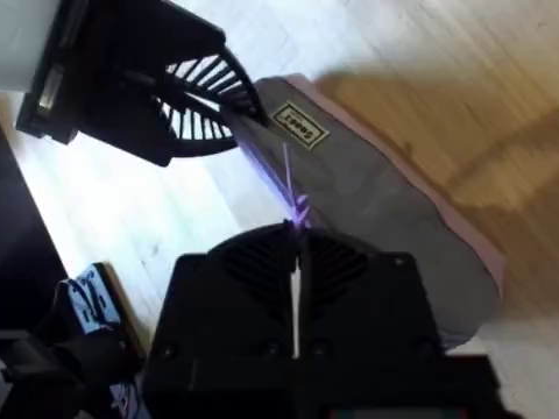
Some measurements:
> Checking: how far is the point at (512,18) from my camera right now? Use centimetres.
26.1
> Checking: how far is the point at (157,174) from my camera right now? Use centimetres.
44.1
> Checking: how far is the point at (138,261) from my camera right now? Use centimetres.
46.9
